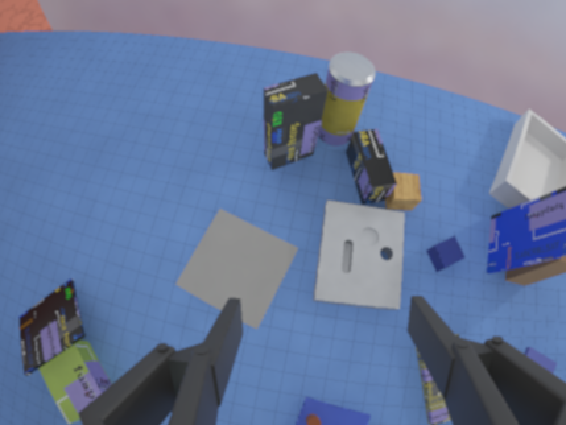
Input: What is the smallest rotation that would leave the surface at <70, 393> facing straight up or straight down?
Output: 0 deg
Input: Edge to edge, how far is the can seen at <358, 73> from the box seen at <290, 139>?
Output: 2 cm
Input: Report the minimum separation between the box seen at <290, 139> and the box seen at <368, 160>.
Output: 4 cm
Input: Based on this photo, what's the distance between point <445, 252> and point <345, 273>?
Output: 13 cm
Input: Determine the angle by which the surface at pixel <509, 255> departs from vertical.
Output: 15 deg
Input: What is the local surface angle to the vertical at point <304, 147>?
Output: 0 deg
